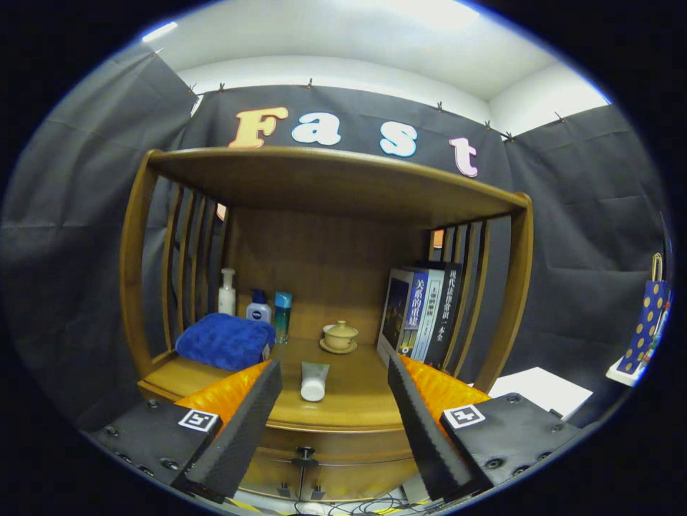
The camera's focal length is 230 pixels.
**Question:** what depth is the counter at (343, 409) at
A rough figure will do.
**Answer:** Around 30 centimeters.

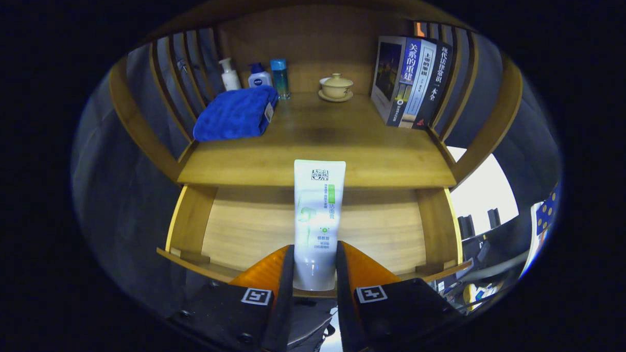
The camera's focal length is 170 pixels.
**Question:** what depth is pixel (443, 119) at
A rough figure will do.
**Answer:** Around 26 centimeters.

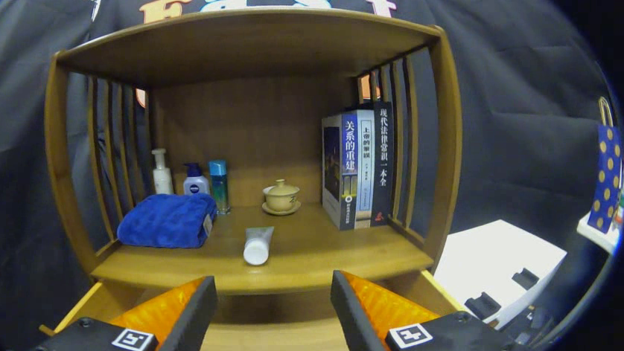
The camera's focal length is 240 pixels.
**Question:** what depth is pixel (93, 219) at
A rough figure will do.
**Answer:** Around 83 centimeters.

